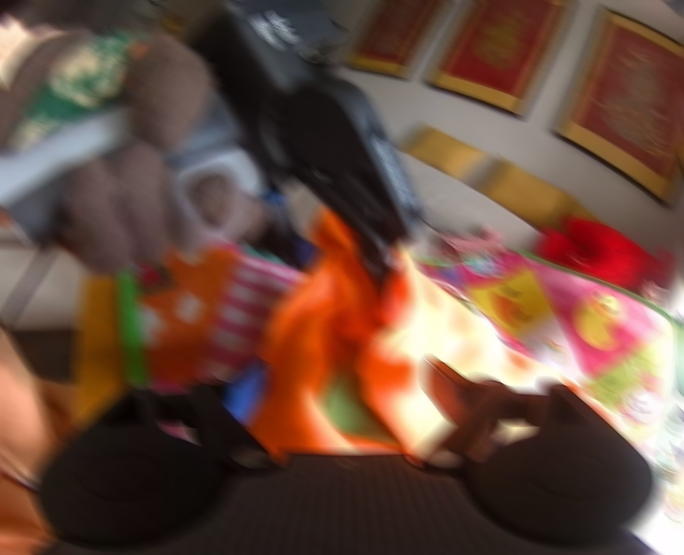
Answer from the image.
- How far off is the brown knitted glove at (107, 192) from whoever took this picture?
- 0.07 meters
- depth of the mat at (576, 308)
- 0.59 meters
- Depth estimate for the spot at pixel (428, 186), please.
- 1.53 meters
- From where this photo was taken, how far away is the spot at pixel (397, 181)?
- 0.14 meters
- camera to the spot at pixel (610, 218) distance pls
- 1.07 meters
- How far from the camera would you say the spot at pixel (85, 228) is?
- 0.07 meters
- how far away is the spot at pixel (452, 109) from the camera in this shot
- 1.64 meters
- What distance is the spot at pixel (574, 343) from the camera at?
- 0.56 meters
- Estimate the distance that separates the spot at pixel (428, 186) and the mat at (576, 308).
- 1.10 meters
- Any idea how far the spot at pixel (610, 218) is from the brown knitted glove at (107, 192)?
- 1.67 meters
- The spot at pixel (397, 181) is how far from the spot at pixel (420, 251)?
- 0.88 meters
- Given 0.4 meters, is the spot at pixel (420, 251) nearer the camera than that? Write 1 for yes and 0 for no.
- 0
